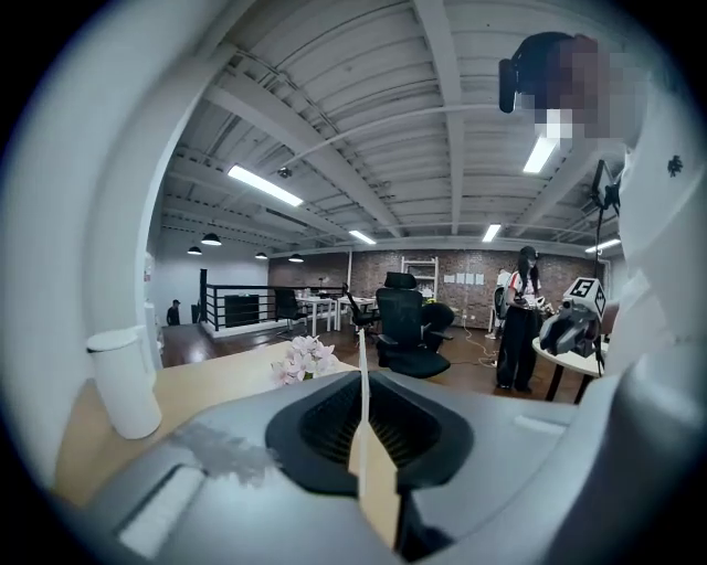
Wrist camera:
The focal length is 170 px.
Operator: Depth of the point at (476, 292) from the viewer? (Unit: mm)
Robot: Around 3746 millimetres
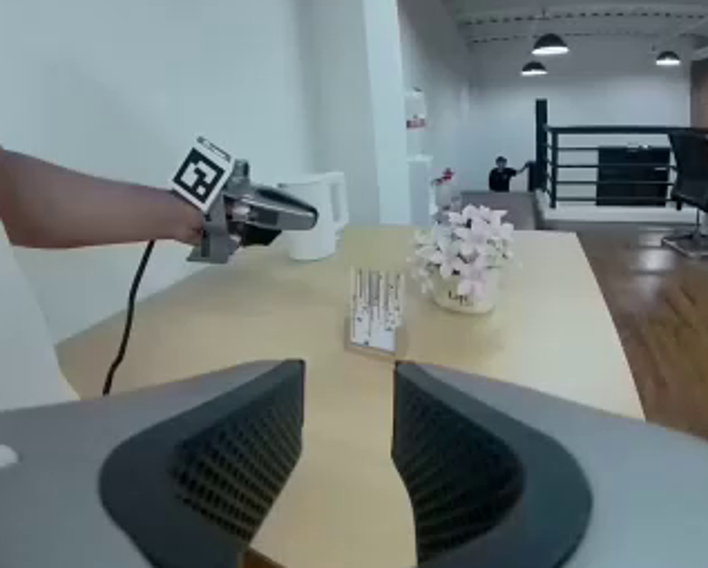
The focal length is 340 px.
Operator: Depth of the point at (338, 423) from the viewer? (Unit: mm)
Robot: Around 453 millimetres
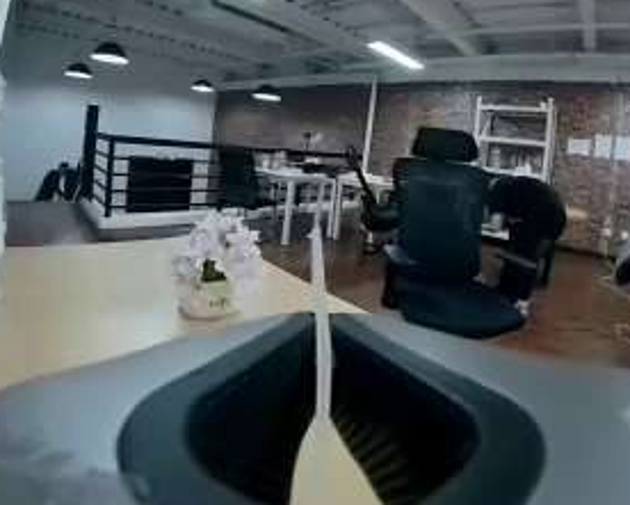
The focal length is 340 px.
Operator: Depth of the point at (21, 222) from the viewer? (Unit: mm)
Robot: Around 2500 millimetres
